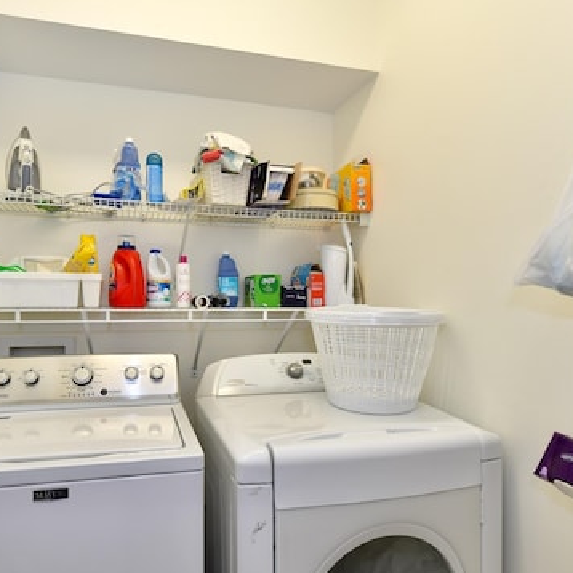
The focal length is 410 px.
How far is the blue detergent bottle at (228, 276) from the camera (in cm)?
186.5
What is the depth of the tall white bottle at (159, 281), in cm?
169.9
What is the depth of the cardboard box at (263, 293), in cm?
187.0
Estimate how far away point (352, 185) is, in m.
1.812
